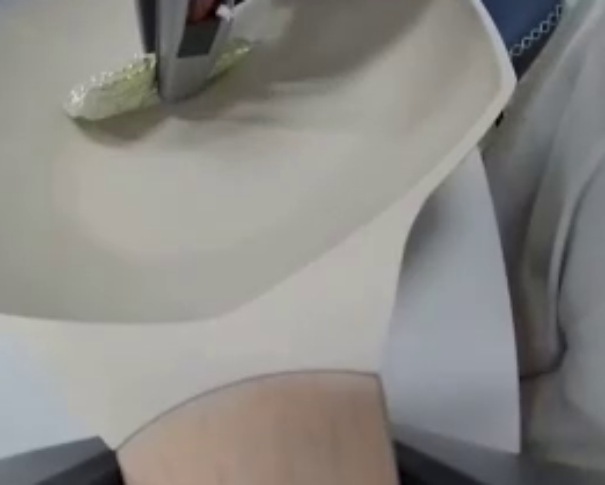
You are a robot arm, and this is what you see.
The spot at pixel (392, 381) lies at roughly fifteen centimetres from the camera.
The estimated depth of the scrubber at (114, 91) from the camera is eighteen centimetres.
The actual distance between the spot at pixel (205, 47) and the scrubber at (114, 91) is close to six centimetres.
